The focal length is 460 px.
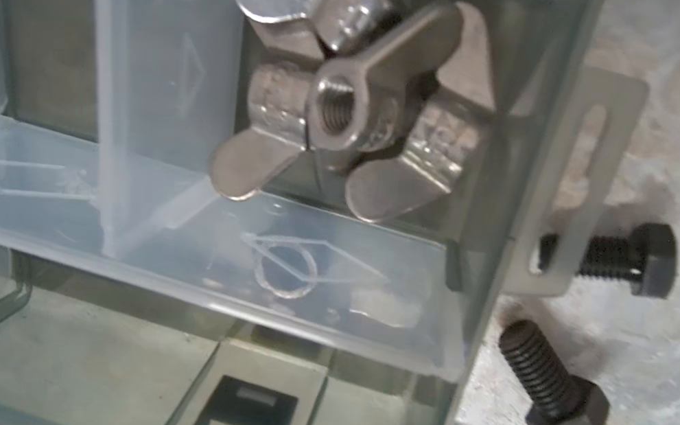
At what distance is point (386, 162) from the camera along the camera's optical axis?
0.12m

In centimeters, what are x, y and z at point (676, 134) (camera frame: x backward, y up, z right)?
(-11.5, 1.9, 8.8)

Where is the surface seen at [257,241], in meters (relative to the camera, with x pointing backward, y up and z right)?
(-0.115, -0.007, -0.020)

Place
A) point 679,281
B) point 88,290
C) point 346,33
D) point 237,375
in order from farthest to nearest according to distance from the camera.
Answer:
point 88,290, point 237,375, point 679,281, point 346,33

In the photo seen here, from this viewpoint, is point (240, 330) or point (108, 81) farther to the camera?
point (240, 330)

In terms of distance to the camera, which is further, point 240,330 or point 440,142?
point 240,330

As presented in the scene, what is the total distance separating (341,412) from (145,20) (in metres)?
0.12

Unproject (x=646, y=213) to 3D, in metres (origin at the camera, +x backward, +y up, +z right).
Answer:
(-0.123, -0.001, 0.085)

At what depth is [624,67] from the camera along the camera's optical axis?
0.371ft

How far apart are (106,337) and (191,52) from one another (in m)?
0.11

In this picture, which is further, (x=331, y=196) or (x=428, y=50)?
(x=331, y=196)

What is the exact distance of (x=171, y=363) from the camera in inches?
6.28

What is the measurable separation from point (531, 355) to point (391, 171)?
66 mm

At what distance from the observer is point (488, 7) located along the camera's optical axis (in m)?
0.11

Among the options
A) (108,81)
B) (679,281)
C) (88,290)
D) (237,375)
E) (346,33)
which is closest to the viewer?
(108,81)

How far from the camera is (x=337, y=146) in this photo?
0.348 feet

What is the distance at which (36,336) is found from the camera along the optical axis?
0.533 ft

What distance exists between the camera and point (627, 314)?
0.13 m

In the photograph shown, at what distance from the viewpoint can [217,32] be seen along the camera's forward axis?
0.372 feet

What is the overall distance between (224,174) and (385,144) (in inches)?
1.72

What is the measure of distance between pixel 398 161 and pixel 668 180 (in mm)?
74

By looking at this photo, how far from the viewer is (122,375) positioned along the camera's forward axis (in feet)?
0.50

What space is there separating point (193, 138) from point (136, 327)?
0.09 metres
